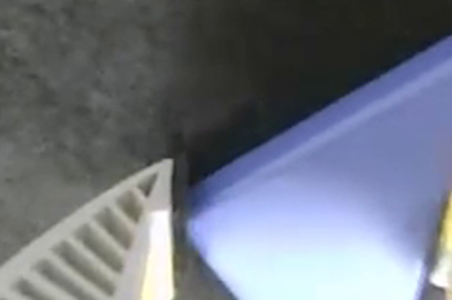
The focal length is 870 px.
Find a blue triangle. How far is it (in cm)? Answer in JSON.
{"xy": [316, 228], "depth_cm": 11.0}
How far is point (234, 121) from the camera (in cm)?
11.2
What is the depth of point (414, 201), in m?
0.109
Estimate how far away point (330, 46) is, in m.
0.107
